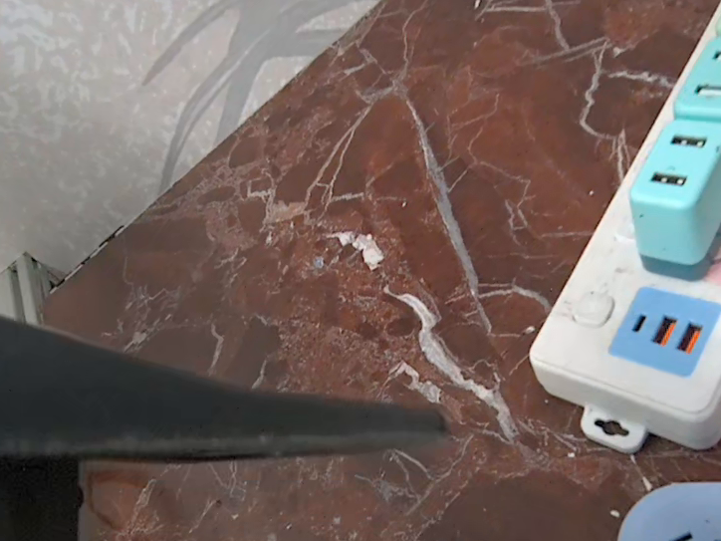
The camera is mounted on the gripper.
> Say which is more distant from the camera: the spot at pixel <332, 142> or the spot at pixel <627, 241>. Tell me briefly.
The spot at pixel <332, 142> is more distant.
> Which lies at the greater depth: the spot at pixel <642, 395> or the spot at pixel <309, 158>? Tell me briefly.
Farther: the spot at pixel <309, 158>
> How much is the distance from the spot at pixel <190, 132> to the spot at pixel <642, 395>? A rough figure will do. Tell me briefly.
Best guess: 20 inches.
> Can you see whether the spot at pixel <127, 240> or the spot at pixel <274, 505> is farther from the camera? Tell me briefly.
I'd go with the spot at pixel <127, 240>.
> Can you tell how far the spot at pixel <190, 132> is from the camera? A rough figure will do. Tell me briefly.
Maybe 26 inches.
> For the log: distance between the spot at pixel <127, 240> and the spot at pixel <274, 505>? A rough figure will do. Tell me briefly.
roughly 12 inches
